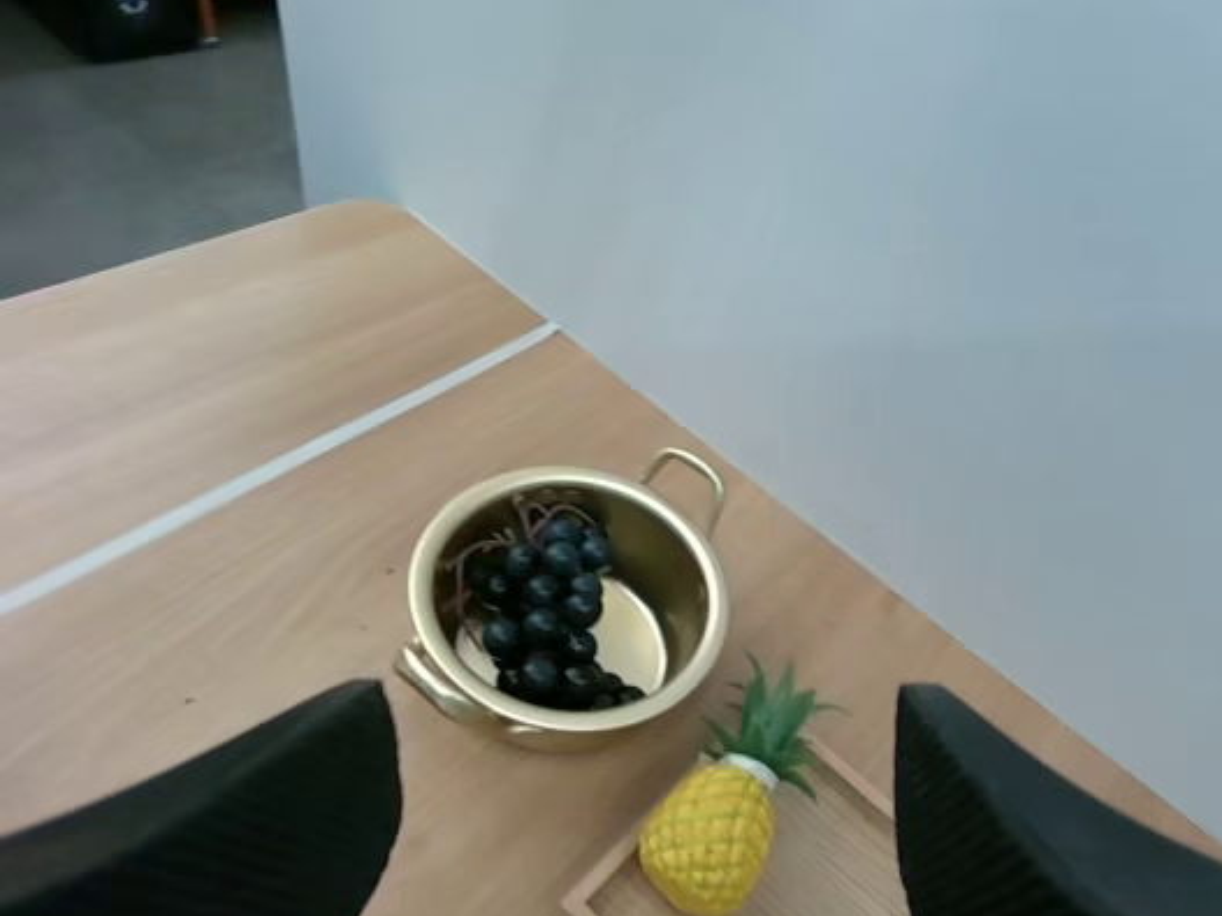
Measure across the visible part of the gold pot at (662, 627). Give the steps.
Physical size ≈ 16.1 cm
Edges: (412, 603), (727, 596)
Size in pixels = √((727 − 412)² + (603 − 596)²) = 315 px
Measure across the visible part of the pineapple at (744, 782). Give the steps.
Physical size ≈ 11.6 cm
Edges: (669, 899), (805, 689)
Size in pixels = √((805 − 669)² + (899 − 689)²) = 250 px
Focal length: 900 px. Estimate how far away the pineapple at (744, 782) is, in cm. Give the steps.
Depth = focal length × physical size / size in pixels = 900 × 11.6 / 250 = 41.8 cm
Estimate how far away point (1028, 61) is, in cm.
40.3
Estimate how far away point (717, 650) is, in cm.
46.6
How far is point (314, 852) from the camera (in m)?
0.095
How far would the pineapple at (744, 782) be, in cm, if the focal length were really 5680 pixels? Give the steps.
Depth = focal length × physical size / size in pixels = 5680 × 11.6 / 250 = 263.6 cm
